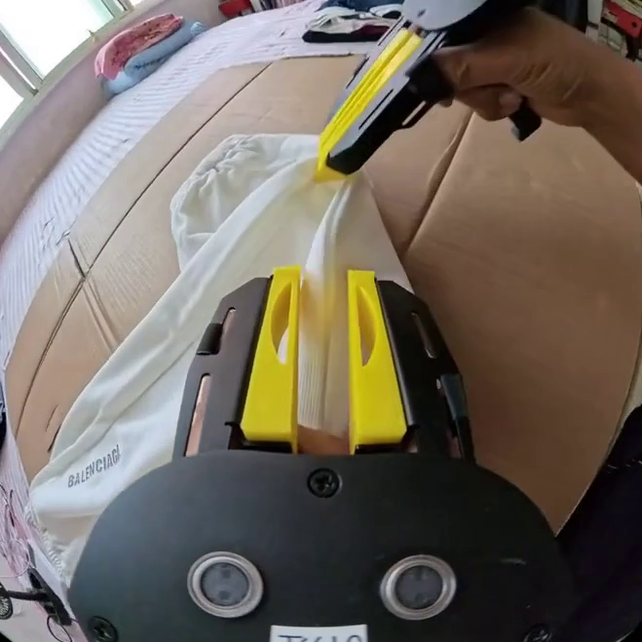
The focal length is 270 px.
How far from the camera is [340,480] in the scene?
5.4 centimetres

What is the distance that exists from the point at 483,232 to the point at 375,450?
0.811 ft

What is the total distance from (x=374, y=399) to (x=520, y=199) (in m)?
0.29

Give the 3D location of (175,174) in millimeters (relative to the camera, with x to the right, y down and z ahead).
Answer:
(-270, -258, 412)

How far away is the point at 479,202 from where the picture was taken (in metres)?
0.24

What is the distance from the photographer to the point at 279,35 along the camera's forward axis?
0.60 meters

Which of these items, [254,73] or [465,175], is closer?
[465,175]

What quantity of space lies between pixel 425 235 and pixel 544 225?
132 millimetres

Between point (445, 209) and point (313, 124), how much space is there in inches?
10.31

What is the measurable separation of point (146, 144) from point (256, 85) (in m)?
0.33

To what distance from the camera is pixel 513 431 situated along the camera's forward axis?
183mm

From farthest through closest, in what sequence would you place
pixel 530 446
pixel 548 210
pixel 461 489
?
pixel 548 210 → pixel 530 446 → pixel 461 489

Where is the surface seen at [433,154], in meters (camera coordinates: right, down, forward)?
(0.135, -0.191, 0.267)

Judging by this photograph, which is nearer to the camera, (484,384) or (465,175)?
(484,384)

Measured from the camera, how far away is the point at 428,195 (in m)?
0.26

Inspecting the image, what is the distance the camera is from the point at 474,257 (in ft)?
0.75

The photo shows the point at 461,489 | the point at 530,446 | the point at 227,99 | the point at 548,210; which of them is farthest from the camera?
the point at 227,99

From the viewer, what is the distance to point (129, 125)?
0.73m

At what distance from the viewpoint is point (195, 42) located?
972 millimetres

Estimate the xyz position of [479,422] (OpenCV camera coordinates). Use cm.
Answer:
(12.5, 8.5, 19.4)

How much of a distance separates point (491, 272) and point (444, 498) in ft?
0.75

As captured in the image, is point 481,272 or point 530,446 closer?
point 530,446

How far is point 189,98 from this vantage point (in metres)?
0.55
